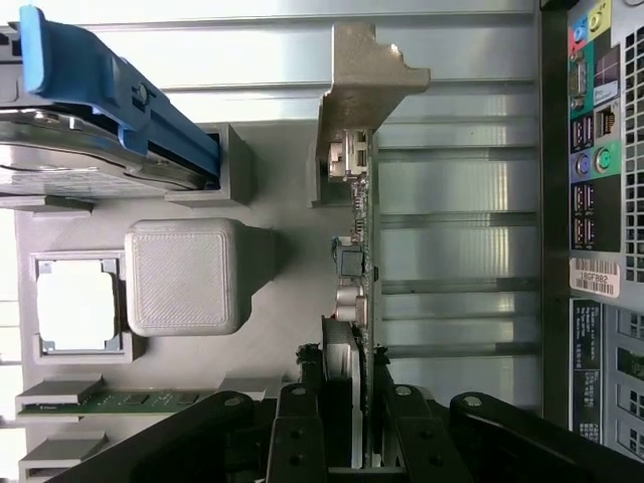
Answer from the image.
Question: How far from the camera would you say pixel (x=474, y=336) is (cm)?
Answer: 24cm

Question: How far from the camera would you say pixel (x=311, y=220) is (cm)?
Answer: 23cm

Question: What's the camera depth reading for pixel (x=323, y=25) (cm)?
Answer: 23cm

